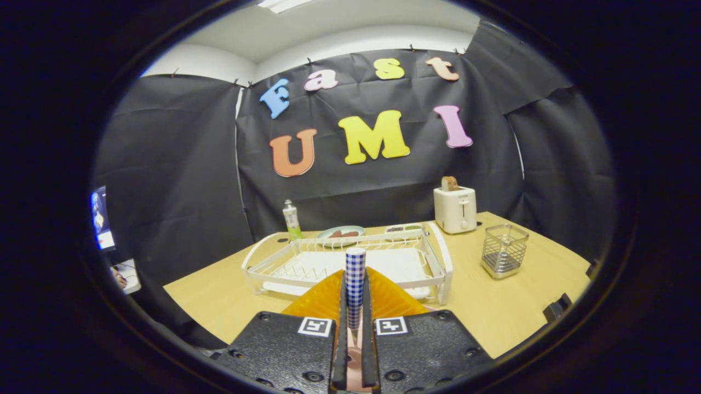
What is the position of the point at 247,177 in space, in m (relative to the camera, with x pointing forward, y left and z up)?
(0.950, 0.680, 0.177)

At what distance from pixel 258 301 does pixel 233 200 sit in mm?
859

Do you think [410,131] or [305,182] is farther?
[305,182]

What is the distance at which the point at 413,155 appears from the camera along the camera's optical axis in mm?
833

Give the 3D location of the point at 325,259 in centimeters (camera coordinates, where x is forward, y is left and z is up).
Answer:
(46.6, 8.4, -18.7)

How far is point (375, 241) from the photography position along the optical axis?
58.5cm

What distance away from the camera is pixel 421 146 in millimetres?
818

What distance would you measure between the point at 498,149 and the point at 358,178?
2.801ft

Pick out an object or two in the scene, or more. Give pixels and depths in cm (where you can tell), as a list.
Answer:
- white toaster [455, 209]: 51.4 cm
- orange plate [323, 302]
- white dish rack [440, 261]
- spoon [355, 273]
- small bottle [291, 219]: 68.6 cm
- wire basket [504, 250]

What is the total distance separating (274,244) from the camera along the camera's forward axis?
2.262ft

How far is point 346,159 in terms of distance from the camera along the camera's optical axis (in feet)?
2.96

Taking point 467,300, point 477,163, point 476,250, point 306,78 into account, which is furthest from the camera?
point 306,78

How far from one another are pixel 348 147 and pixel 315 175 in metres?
0.25

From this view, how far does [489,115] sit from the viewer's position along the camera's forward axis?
0.69 meters

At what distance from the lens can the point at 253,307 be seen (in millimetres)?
250

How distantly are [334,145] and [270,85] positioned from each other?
0.83 meters

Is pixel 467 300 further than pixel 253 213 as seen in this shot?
No

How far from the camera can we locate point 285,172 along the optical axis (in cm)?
95.2
